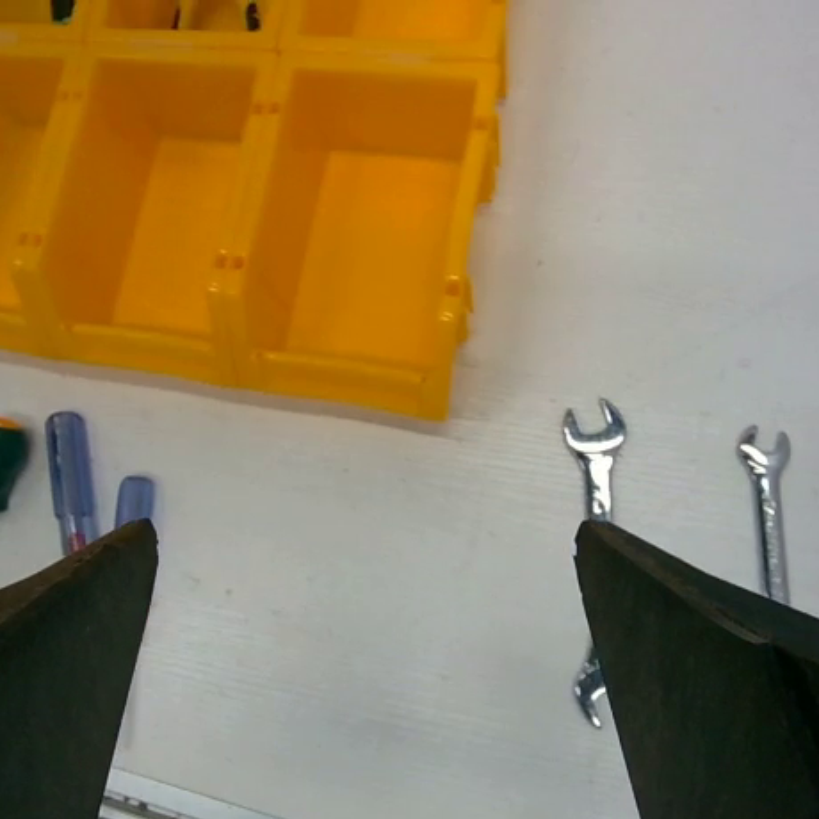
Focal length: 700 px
A sideways reach starts at the long wrench at 595,449 and ends at the shorter wrench at 764,467. Which image direction is that, left or right? Answer: right
From the camera's view, is it untrue that the long wrench at 595,449 is not to the right of the shorter wrench at 764,467? Answer: no
